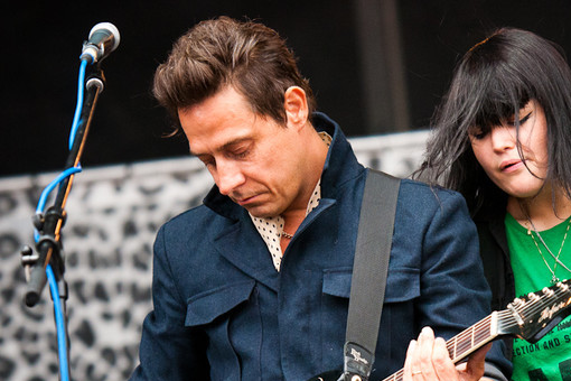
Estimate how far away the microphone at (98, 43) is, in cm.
455.9
